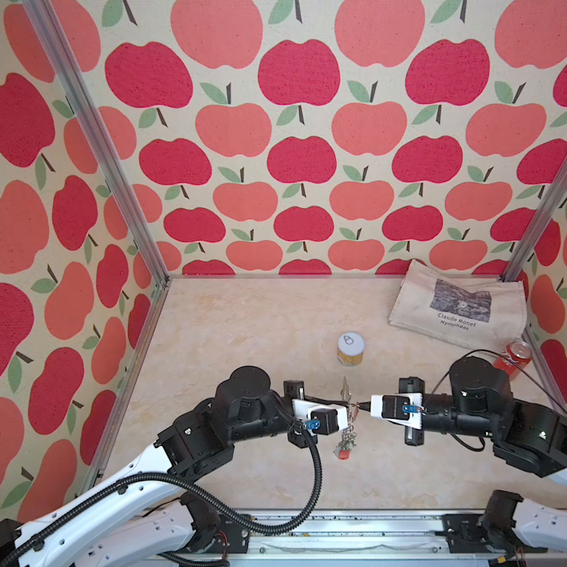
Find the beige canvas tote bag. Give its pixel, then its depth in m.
(481, 315), 1.021 m
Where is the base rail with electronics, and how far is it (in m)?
(249, 552), 0.749 m
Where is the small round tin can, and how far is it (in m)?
(351, 347), 0.994 m
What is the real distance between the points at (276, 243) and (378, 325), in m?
0.423
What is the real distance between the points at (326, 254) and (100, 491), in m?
0.920
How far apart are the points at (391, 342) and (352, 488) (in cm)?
42.7
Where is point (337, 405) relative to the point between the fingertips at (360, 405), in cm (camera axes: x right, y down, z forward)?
-4.4, -2.3, -8.5
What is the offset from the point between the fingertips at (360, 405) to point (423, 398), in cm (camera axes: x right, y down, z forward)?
8.7, -2.8, -6.6
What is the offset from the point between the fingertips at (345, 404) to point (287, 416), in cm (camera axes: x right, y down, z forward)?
-9.4, -0.1, -7.3
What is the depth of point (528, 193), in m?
1.039
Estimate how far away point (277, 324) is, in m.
1.117
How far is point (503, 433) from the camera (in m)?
0.494
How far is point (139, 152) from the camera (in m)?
0.958
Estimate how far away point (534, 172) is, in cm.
99.1
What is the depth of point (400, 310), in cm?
107.9
